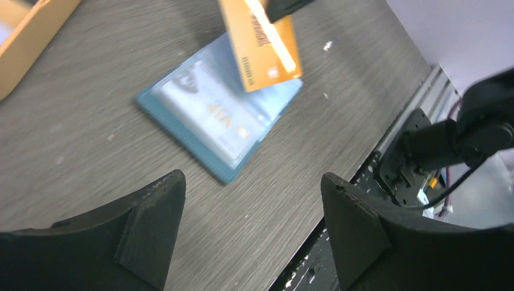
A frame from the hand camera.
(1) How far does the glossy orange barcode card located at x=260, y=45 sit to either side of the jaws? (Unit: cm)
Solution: right 0.6
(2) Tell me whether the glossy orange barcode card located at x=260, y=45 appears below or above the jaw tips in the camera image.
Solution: above
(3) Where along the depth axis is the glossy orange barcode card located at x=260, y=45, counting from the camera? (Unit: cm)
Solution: 22.7
